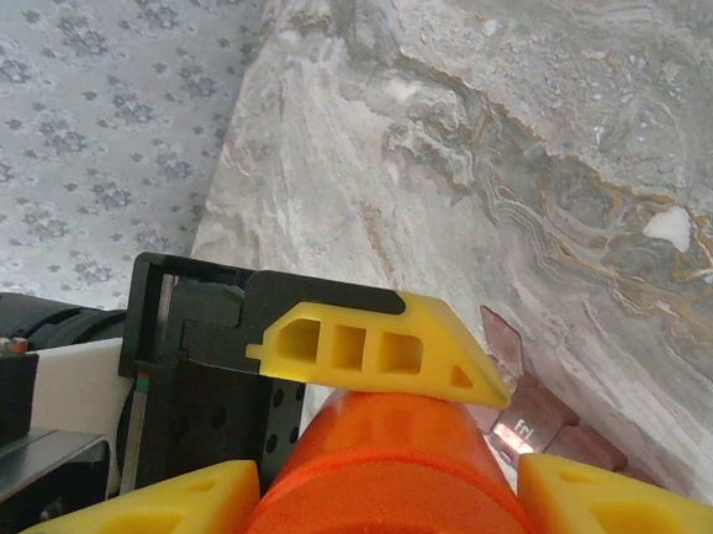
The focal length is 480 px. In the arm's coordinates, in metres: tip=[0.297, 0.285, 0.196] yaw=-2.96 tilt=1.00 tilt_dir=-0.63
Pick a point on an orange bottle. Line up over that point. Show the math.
Orange bottle: at (391, 498)
Going straight down, the gripper lands at: (678, 430)
Offset right in the picture ≈ 0.027 m, ignoring height (the point only appears left of the landing spot because of the viewpoint)
Offset up in the picture ≈ 0.003 m
Picture right, in the arm's axes = (cos(yaw), sin(yaw)) = (cos(-2.96), sin(-2.96)) = (-0.984, -0.181)
Picture up, in the arm's axes = (-sin(yaw), cos(yaw)) = (0.181, -0.984)
Move = offset right * picture right + offset up * picture up = 0.027 * (-0.984, -0.181) + 0.003 * (0.181, -0.984) = (-0.026, -0.008) m
Target = tip + move = (0.297, 0.285) + (-0.026, -0.008) = (0.271, 0.277) m
Length of the move = sqrt((-0.026)^2 + (-0.008)^2) = 0.027 m
Lined up to begin with (within 0.02 m)? 0.027 >= 0.02, so no
